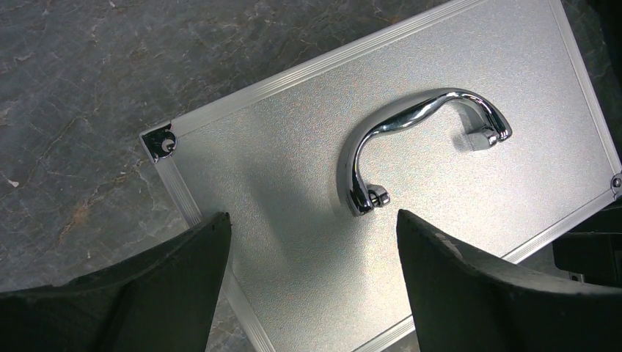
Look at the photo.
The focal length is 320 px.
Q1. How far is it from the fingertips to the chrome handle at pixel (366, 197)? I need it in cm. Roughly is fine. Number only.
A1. 3

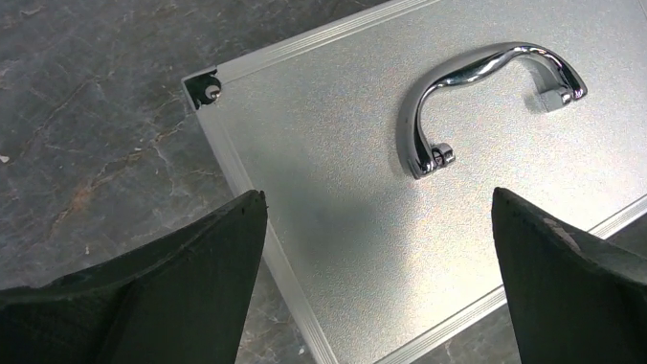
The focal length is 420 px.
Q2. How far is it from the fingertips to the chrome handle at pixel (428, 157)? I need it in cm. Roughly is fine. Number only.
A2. 5

